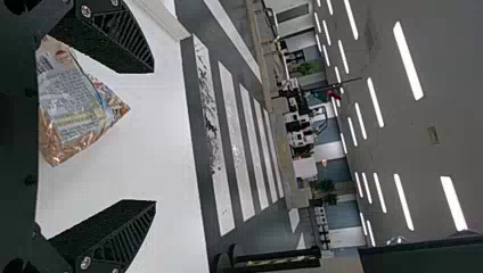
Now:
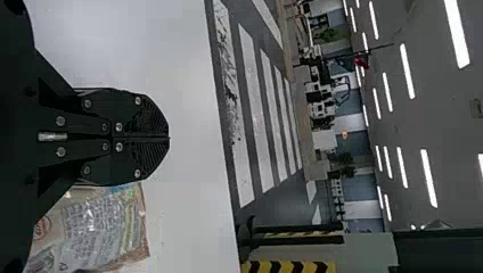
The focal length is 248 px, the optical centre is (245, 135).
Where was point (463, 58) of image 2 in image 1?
[417, 91]
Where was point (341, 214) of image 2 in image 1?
[326, 243]
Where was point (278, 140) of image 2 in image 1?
[258, 169]
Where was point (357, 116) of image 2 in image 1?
[335, 144]
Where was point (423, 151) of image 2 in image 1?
[396, 176]
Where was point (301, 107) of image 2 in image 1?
[281, 136]
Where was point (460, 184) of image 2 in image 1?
[430, 206]
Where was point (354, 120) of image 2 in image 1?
[333, 147]
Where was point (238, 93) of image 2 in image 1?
[218, 125]
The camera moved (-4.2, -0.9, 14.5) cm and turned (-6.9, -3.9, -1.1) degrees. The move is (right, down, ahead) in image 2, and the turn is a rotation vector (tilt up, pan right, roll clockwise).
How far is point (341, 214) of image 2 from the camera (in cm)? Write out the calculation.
In image 1: (326, 243)
Lens distortion: small
Corrected for the turn = (326, 243) rotated by (6.9, 3.9, 1.1) degrees = (339, 213)
Parallax in x = 339 - 341 = -2 px, too small to triangulate
Depth ≈ 1387.6 cm
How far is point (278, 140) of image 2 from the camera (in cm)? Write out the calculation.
In image 1: (258, 169)
Lens distortion: small
Corrected for the turn = (258, 169) rotated by (6.9, 3.9, 1.1) degrees = (274, 139)
Parallax in x = 274 - 278 = -4 px, too small to triangulate
Depth ≈ 429.7 cm
